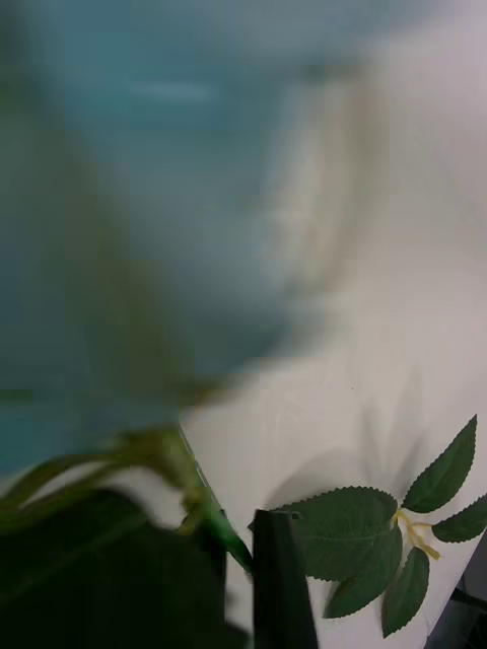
the spot at pixel (152, 502) camera distance - 12.8 cm
the spot at pixel (366, 107) distance from the spot at pixel (67, 267) - 18.8 cm
the spot at pixel (136, 471)-the spot at pixel (366, 107) closer to camera - the spot at pixel (136, 471)
the spot at pixel (284, 84) behind the spot at pixel (67, 267) (depth) - 6.2 cm
the spot at pixel (417, 598) camera distance - 20.7 cm
